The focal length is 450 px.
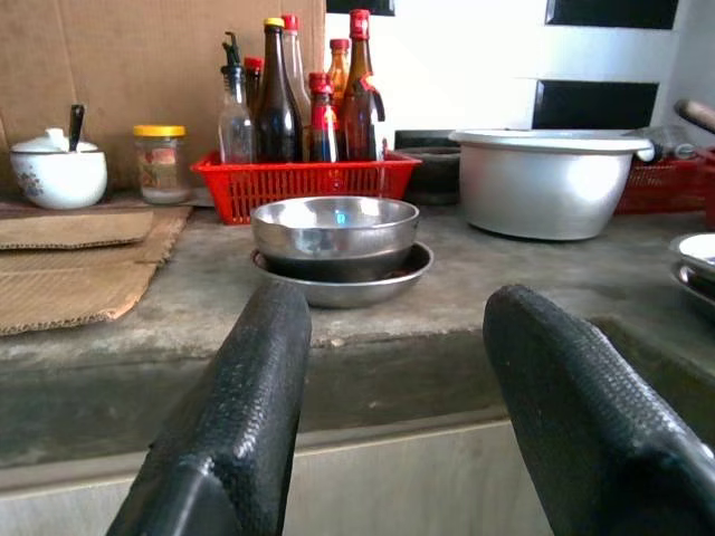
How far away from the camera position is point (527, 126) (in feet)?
2.94

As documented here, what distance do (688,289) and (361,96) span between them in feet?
1.48

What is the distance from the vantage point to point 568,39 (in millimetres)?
859

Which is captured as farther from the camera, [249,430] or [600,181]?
[600,181]

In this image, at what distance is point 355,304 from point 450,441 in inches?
5.27

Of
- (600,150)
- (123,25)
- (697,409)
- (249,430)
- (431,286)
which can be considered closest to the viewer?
(249,430)

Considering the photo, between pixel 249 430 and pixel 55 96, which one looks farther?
pixel 55 96

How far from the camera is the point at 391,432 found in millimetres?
349

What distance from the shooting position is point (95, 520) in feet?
1.05

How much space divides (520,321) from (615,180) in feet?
1.71

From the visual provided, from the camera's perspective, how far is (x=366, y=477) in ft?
1.17

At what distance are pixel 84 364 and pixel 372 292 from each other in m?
0.20

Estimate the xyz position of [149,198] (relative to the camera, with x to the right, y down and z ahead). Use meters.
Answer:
(-0.322, -0.098, 0.696)

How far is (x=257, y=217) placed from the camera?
398 mm

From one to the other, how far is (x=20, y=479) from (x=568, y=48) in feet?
3.30

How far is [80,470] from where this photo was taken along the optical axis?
1.005 feet

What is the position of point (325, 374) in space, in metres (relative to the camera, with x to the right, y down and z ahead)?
(-0.023, 0.079, 0.318)

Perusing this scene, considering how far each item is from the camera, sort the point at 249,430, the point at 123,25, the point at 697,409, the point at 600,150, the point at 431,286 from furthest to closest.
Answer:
the point at 123,25 > the point at 600,150 > the point at 431,286 > the point at 697,409 > the point at 249,430

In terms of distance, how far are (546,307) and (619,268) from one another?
17.44 inches

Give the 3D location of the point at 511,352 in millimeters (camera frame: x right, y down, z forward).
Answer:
(30, 18, 88)

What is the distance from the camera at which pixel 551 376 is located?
0.07 meters

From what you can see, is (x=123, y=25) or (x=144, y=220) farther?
(x=123, y=25)

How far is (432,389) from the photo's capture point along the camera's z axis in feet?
1.12
